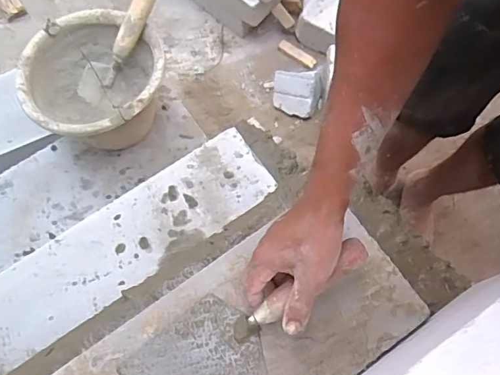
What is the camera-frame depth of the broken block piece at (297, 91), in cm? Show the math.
Edge pixels: (301, 70), (301, 119)
True size across the view ≈ 12.0 cm
Apparent size = 119 − 70 = 49 px
Focal length ≈ 480 px
Distance from the camera = focal length × true size ÷ apparent size = 480 × 12.0 ÷ 49 = 117.6 cm
